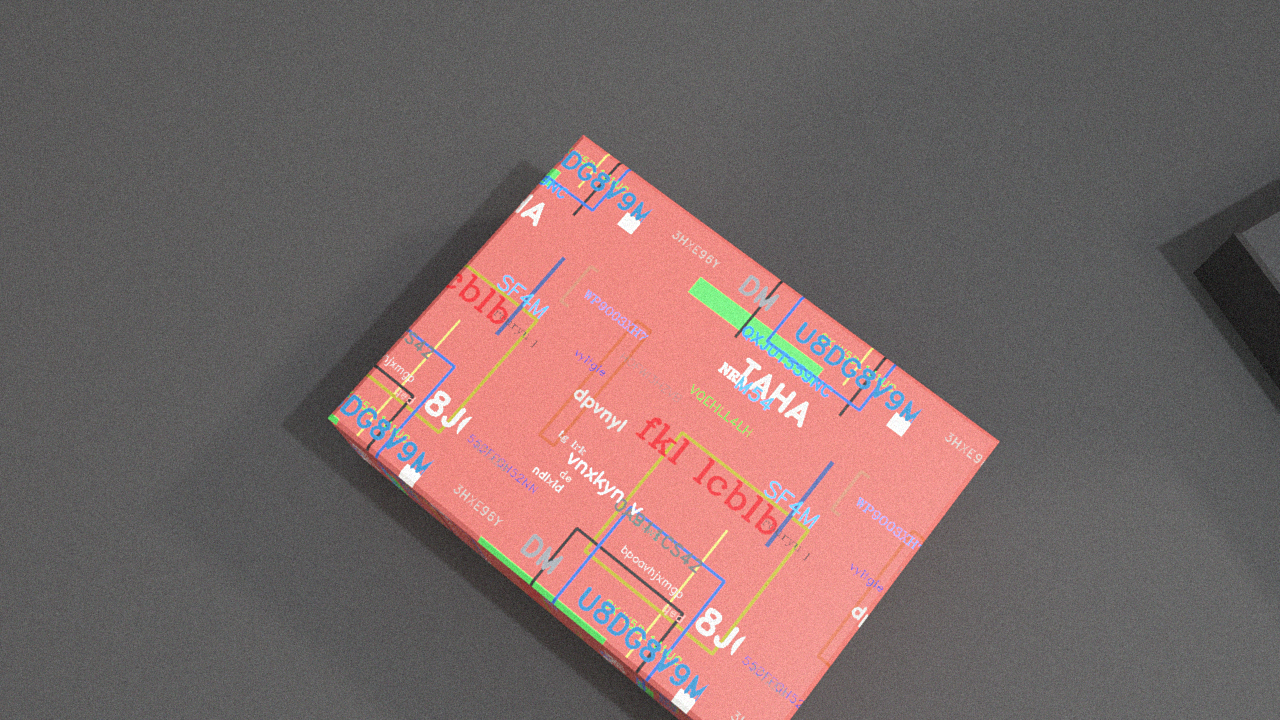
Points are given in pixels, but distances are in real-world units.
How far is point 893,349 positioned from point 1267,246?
0.219 feet

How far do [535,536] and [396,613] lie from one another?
39mm

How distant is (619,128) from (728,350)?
0.064 m

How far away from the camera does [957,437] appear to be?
0.228 metres

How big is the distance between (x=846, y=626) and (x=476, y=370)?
72mm

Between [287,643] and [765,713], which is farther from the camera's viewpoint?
[287,643]

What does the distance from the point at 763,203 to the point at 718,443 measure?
0.062 m

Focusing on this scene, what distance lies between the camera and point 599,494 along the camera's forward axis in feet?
0.742

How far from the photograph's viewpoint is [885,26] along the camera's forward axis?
282 mm

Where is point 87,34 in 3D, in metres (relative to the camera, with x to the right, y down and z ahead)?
(-0.111, -0.066, 0.283)

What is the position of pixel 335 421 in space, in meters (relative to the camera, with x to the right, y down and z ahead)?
(-0.050, 0.010, 0.230)

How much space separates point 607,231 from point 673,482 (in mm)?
45

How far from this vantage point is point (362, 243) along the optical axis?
26.9 cm

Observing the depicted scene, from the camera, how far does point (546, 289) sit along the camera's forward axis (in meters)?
0.237

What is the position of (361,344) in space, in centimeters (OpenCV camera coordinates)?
(-5.2, -0.3, 26.3)

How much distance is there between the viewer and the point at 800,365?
23.2 centimetres

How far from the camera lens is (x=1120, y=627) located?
0.809ft

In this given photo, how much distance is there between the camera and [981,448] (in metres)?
0.228

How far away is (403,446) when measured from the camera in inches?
9.00
